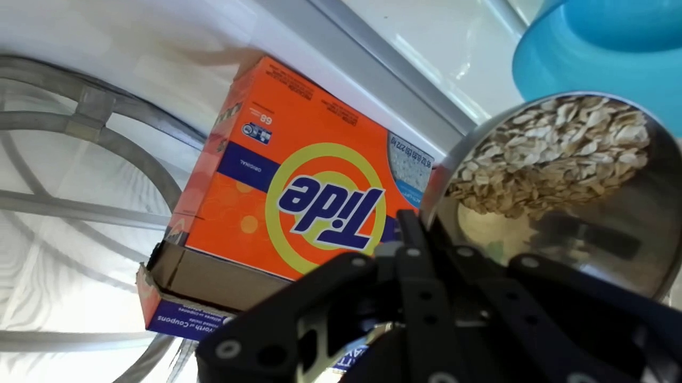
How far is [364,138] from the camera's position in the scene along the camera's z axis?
40.5cm

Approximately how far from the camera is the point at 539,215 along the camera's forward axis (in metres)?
0.194

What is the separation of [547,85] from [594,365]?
0.641 feet

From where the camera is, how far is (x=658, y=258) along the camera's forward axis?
0.171 metres

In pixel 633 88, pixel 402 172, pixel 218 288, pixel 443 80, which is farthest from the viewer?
pixel 402 172

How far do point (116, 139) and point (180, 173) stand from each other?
0.135 metres

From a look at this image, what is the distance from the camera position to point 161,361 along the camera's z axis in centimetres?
65.8

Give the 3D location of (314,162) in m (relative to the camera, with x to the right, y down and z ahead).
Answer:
(-0.029, -0.029, 0.376)

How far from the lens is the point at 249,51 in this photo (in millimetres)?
362

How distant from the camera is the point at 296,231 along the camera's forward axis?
366mm

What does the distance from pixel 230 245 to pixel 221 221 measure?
0.023 m

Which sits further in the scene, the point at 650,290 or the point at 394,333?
the point at 650,290

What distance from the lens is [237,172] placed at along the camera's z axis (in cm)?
34.0

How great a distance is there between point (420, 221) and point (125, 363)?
0.649m

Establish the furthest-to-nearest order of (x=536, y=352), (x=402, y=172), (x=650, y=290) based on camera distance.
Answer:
(x=402, y=172) → (x=650, y=290) → (x=536, y=352)

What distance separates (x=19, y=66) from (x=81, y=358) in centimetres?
43.3

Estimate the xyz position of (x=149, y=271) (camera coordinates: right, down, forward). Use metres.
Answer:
(-0.185, 0.075, 0.372)

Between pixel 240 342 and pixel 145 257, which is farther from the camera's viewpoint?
pixel 145 257

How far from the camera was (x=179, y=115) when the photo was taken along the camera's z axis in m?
0.614

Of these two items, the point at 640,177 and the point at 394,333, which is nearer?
the point at 394,333

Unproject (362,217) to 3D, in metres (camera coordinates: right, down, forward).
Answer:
(0.019, 0.025, 0.403)

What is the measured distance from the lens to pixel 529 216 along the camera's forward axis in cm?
19.5

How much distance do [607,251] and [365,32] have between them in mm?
265
